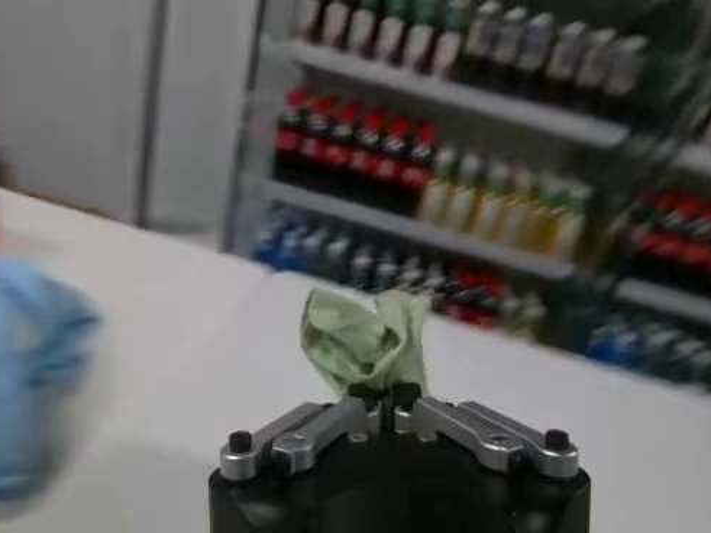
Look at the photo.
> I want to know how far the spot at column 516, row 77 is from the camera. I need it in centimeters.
120.0
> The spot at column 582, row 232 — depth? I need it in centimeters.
125.8
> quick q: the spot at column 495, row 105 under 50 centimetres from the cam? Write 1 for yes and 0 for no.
0
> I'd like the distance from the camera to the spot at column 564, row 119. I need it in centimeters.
117.1
